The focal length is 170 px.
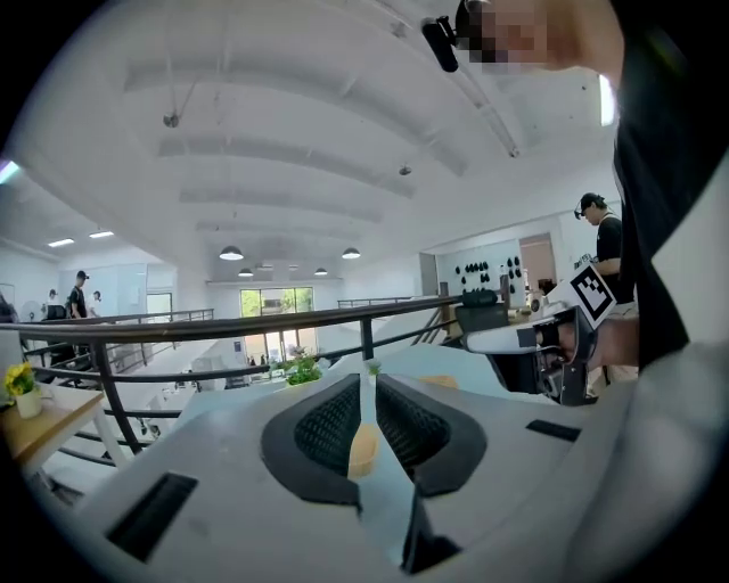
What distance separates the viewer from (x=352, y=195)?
4.014 metres

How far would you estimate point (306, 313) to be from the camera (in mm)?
787

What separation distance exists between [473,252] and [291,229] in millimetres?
5621

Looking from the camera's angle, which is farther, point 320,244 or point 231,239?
point 320,244

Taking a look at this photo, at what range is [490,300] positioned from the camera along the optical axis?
4.698 ft

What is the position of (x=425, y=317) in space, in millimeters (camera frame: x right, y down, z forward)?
(1170, 559, 3378)

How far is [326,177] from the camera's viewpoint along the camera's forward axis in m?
3.257

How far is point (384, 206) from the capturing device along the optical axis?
4.644 m

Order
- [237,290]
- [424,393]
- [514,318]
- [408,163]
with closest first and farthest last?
[424,393] → [514,318] → [408,163] → [237,290]

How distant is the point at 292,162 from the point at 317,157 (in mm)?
509

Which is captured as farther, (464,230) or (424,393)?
(464,230)

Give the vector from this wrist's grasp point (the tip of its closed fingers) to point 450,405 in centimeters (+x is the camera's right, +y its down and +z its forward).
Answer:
(2.8, -0.3, -4.8)

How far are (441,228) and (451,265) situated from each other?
1983 millimetres

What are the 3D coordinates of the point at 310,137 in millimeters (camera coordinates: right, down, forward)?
(-965, -2569, 2247)

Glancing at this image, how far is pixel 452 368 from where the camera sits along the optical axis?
642 mm

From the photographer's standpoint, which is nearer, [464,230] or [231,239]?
[464,230]

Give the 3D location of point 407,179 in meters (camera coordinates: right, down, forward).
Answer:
(0.921, -2.597, 3.583)

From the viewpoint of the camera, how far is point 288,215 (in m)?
4.308

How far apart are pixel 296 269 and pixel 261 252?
1.456 m

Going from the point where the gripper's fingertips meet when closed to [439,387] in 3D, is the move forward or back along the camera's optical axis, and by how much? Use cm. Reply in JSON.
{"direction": "back", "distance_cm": 2.8}

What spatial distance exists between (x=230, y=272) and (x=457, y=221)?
22.711 feet

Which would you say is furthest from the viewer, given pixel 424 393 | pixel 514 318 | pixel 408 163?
pixel 408 163

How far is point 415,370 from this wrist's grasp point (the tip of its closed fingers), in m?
0.653

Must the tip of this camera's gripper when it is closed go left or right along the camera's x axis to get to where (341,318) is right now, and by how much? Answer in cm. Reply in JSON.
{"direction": "left", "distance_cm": 14.6}

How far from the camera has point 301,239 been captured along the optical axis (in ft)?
18.834

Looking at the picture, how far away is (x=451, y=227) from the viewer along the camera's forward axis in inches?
137.46

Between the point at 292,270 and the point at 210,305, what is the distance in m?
3.285
